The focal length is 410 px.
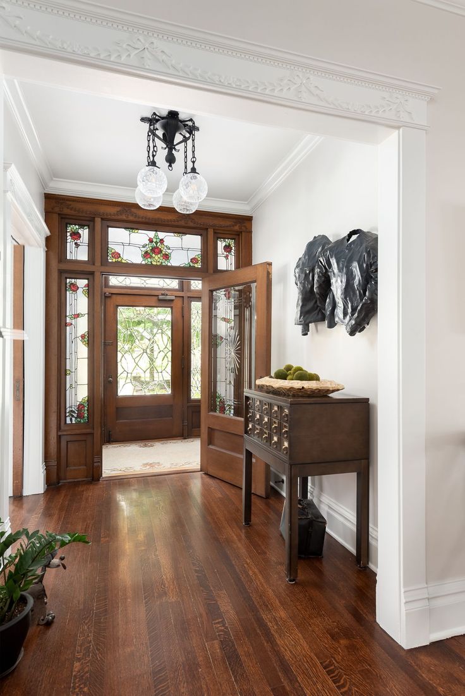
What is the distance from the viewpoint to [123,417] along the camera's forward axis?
5.82 meters

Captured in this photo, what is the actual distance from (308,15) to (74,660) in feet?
9.32

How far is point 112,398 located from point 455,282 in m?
4.85

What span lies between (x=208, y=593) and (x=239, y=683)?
1.97 ft

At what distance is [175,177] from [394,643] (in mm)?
3758

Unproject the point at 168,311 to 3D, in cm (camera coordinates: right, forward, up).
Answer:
(-94, 596, 54)

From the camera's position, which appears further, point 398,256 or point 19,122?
point 19,122

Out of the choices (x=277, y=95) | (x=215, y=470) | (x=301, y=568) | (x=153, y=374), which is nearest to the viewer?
(x=277, y=95)

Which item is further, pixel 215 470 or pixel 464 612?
pixel 215 470

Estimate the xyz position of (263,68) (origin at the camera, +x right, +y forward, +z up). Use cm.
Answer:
(13, 164, 113)

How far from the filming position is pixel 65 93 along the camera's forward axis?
2557 mm

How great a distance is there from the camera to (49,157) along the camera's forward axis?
3457 millimetres

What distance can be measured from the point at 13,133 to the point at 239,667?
3314mm

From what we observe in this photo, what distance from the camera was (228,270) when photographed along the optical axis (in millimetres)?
4492

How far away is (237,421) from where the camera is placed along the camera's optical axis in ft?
12.3

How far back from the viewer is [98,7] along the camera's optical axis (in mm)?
1439

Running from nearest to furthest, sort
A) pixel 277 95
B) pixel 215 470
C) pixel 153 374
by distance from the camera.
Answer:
pixel 277 95
pixel 215 470
pixel 153 374

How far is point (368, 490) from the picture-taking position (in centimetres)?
239

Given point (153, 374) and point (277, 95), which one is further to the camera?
point (153, 374)

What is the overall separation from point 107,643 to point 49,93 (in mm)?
3048

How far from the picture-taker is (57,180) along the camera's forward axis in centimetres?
388

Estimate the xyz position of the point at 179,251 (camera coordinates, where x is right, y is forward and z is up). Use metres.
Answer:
(-0.57, 4.34, 1.03)

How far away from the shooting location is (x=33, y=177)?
343cm
